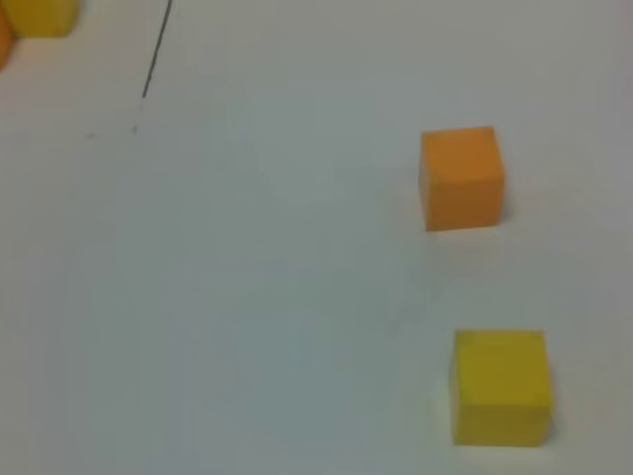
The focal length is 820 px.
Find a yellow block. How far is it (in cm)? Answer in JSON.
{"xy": [42, 23], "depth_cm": 55.6}
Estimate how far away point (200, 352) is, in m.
0.403
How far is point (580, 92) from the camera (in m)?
0.517
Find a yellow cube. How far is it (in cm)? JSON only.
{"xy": [499, 371], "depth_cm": 34.8}
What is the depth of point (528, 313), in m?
0.411
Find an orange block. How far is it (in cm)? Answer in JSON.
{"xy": [460, 161], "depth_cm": 42.8}
